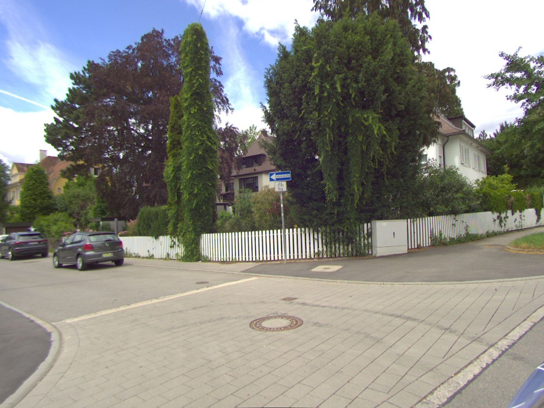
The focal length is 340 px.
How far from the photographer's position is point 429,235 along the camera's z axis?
1202cm

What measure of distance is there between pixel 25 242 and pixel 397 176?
21453mm

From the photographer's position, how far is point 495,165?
36.7 metres

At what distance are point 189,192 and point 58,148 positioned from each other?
32.1 metres

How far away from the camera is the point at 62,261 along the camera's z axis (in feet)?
47.6

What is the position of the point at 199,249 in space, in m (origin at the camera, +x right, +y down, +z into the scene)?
(-2.86, 1.71, 13.47)

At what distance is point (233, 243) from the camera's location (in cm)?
1243

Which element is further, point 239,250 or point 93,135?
point 93,135

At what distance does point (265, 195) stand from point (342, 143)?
728cm

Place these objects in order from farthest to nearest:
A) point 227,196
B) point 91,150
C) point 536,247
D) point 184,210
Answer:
point 227,196 > point 91,150 > point 184,210 > point 536,247

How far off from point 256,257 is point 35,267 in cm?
1086

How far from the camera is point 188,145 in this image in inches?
518

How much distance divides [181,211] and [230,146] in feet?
59.5

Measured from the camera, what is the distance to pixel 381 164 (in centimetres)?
1115

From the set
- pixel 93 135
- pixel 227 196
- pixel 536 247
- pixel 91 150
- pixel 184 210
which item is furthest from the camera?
pixel 227 196

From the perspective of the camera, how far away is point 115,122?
27.1 metres

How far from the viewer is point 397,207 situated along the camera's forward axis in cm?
1160

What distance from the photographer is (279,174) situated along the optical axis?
36.4 feet

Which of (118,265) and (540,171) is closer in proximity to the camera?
(118,265)

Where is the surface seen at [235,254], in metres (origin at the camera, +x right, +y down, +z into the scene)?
(-1.32, 1.78, 12.36)

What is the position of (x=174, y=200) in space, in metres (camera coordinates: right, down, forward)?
(-4.08, -0.14, 14.22)

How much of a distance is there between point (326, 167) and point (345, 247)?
274 centimetres

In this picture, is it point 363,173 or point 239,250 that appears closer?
point 363,173
